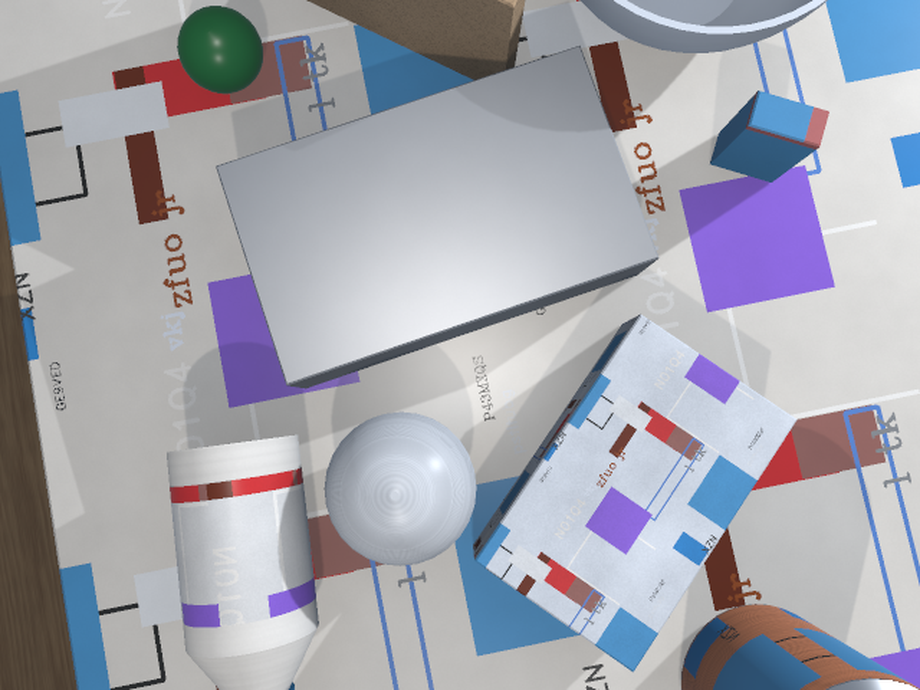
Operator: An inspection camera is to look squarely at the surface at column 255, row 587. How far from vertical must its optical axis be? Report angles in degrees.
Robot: 22 degrees
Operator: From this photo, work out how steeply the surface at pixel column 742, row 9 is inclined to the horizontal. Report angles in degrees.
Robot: 49 degrees
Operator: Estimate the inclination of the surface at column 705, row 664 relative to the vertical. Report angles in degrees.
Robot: 0 degrees
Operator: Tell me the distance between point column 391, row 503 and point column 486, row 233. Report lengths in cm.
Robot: 12.4cm
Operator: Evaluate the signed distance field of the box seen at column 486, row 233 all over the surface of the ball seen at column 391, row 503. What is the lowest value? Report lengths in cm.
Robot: 2.5cm
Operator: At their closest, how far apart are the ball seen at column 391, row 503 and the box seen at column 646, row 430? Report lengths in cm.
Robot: 1.1cm
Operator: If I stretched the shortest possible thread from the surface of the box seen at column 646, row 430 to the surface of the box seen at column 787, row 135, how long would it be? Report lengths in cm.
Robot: 9.3cm
